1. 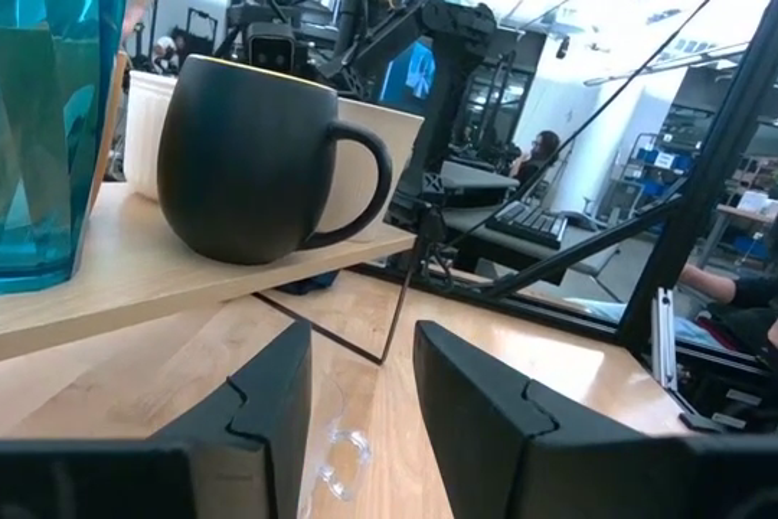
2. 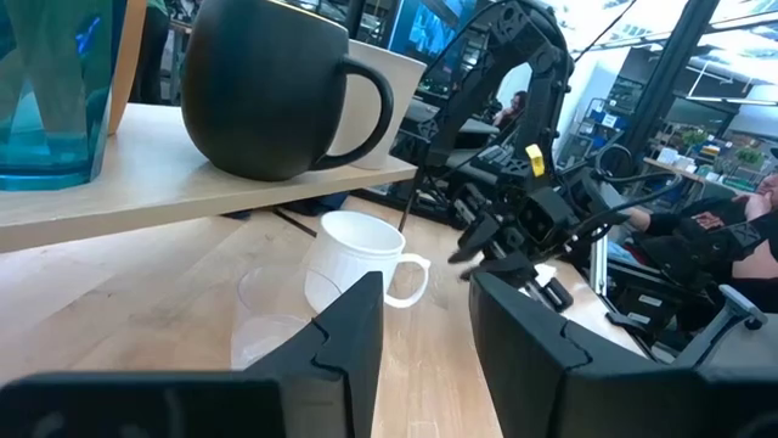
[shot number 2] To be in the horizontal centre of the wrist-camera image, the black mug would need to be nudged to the right.
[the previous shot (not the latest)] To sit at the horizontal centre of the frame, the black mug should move right.
